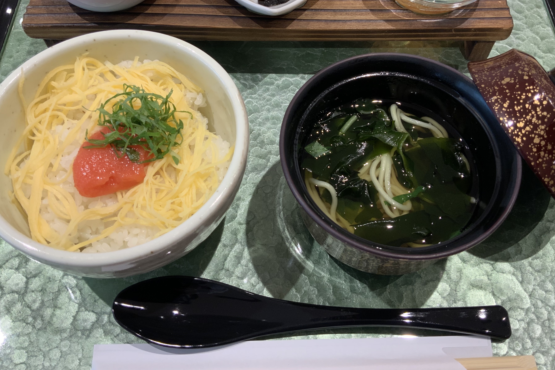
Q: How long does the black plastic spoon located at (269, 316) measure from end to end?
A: About 18.8 centimeters
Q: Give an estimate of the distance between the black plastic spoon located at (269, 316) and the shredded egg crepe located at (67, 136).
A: About 13.0 centimeters
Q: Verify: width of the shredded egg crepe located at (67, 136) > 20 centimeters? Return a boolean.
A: False
